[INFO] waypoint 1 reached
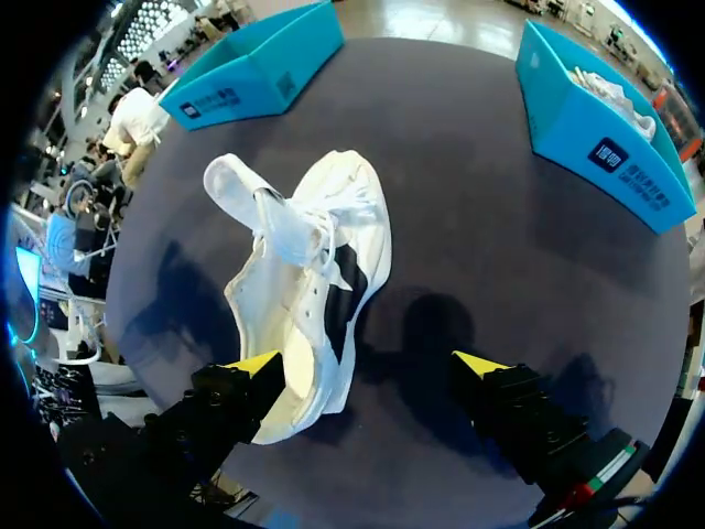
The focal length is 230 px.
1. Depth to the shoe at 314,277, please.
Its depth is about 5.9 inches.
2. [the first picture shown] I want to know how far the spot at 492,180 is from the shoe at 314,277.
9.5 inches
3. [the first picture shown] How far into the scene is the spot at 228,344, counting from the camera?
10.3 inches from the camera.
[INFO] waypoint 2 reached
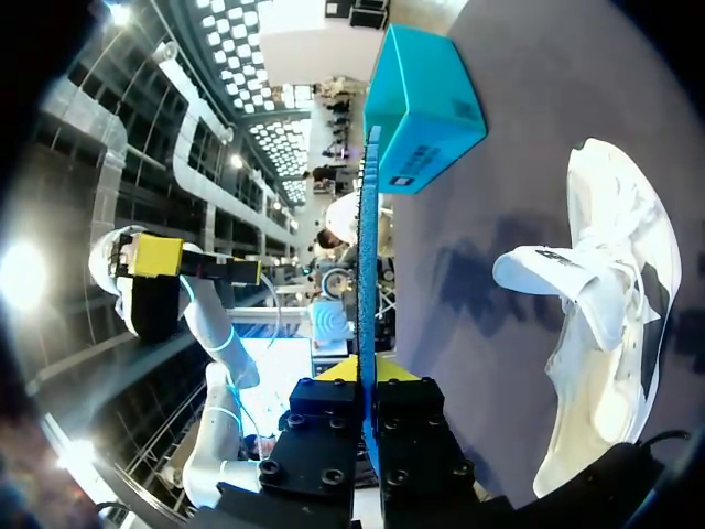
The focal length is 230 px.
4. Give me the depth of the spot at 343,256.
That's 137.7 inches.
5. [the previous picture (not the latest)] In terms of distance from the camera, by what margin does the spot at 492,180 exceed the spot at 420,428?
The spot at 492,180 sits 1.4 inches further back.
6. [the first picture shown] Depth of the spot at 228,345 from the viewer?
The camera is 10.3 inches from the spot at 228,345.
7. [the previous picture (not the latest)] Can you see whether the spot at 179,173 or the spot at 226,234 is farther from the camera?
The spot at 179,173 is the more distant one.
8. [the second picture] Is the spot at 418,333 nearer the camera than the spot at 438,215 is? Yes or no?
No.
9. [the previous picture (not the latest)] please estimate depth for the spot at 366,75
Depth: 12.3 inches.
